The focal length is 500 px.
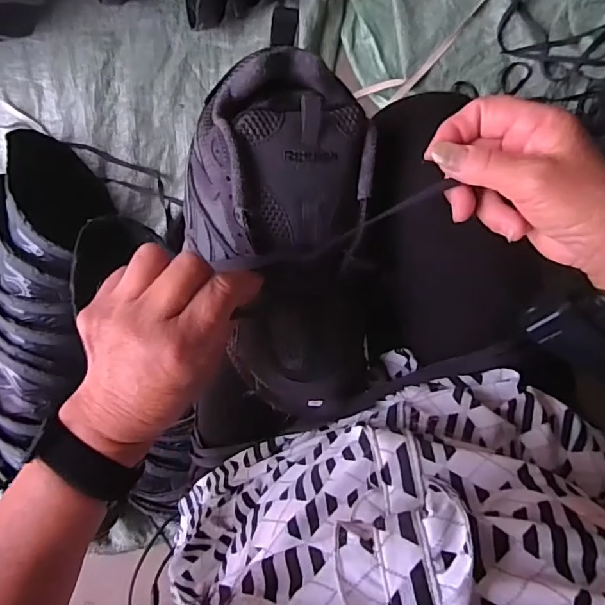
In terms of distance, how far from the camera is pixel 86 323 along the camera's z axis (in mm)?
271

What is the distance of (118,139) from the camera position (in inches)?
29.48

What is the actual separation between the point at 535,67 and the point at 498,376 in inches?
22.00

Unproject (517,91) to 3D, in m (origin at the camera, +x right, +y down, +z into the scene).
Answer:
(0.313, -0.307, 0.730)

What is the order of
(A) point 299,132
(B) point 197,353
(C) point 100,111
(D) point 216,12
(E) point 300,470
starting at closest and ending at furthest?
1. (B) point 197,353
2. (A) point 299,132
3. (E) point 300,470
4. (D) point 216,12
5. (C) point 100,111

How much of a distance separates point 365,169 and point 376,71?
0.484 metres

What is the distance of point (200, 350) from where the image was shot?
269 millimetres

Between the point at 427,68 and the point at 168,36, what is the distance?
37.9cm

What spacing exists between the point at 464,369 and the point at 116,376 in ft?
0.775

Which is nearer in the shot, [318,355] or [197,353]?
[197,353]

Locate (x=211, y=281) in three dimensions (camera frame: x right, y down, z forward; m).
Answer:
(-0.050, -0.011, 0.274)

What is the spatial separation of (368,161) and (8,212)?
522 mm

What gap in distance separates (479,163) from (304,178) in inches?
4.03

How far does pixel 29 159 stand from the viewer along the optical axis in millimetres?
676

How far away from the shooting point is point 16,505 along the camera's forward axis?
0.281 m

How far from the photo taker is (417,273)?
0.361 m

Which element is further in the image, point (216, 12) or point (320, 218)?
point (216, 12)

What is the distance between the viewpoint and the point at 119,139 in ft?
2.453

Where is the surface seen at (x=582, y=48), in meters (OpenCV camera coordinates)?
(0.387, -0.351, 0.694)

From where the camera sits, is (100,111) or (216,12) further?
(100,111)

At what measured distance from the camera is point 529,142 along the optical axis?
0.933ft

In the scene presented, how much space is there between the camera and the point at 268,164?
11.70 inches

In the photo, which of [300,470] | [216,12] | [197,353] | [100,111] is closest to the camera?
[197,353]
